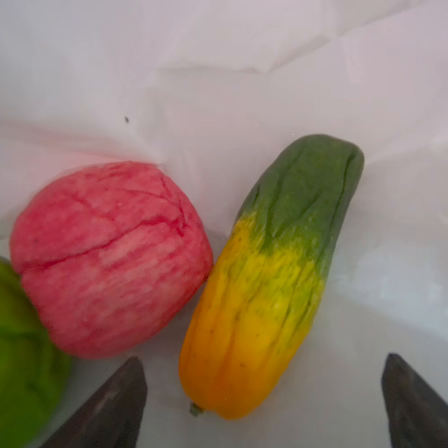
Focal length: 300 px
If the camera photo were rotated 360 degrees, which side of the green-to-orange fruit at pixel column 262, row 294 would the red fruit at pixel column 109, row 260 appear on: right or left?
Left
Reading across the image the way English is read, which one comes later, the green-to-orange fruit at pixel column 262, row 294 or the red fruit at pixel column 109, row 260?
The green-to-orange fruit
